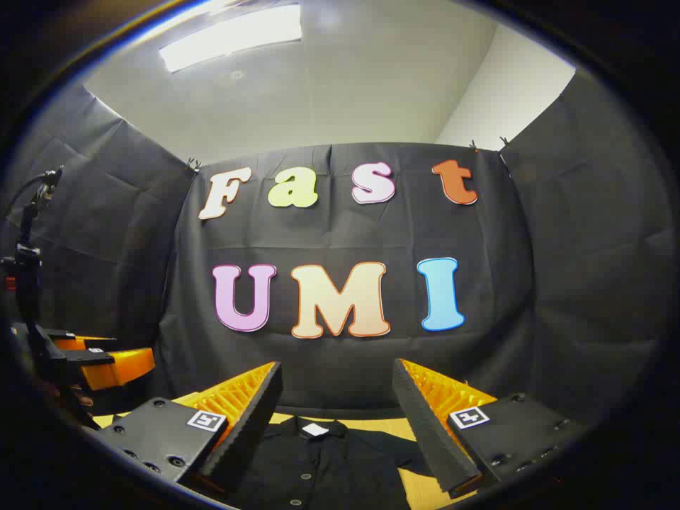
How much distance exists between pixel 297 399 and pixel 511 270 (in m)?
1.02

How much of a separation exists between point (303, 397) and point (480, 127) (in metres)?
2.17

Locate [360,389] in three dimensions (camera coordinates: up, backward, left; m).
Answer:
(-0.535, -0.693, -0.077)

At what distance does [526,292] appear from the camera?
72.8 centimetres

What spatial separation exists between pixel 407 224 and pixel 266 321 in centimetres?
68.3

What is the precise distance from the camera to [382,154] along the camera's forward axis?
1.06 m

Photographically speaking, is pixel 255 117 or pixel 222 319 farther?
pixel 255 117

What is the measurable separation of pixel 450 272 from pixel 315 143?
7.116 feet

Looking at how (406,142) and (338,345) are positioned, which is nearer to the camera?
(338,345)

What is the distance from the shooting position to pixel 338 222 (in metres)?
0.92

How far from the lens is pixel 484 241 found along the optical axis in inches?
32.53

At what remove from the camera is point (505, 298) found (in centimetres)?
73.3

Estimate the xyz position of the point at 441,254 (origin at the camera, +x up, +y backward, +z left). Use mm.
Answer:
(9, -828, -385)

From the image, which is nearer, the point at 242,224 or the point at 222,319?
the point at 222,319

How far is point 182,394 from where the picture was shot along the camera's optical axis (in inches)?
28.07

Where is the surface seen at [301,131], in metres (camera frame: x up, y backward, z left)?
(1.494, -2.129, 0.387)

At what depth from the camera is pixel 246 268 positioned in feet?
2.85

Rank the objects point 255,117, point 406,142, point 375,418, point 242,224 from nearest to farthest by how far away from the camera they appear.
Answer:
1. point 375,418
2. point 242,224
3. point 406,142
4. point 255,117

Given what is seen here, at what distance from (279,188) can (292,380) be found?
0.91 m

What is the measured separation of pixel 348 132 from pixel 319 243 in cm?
196.1

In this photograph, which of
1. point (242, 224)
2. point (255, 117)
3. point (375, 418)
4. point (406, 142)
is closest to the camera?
point (375, 418)

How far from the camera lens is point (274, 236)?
2.992ft

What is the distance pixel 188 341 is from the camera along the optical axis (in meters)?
0.79
